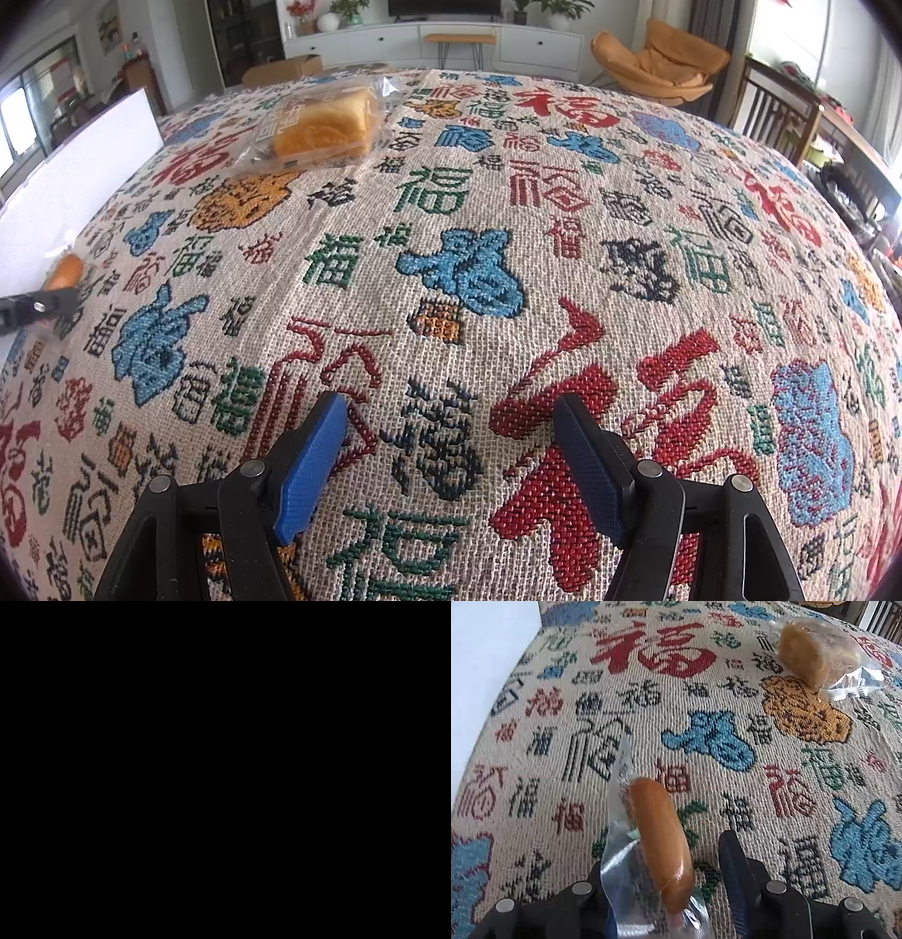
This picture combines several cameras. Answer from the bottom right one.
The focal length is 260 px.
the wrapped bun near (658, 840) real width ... 1.8 centimeters
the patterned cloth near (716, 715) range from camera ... 19.3 centimeters
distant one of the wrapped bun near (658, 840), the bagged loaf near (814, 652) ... the bagged loaf
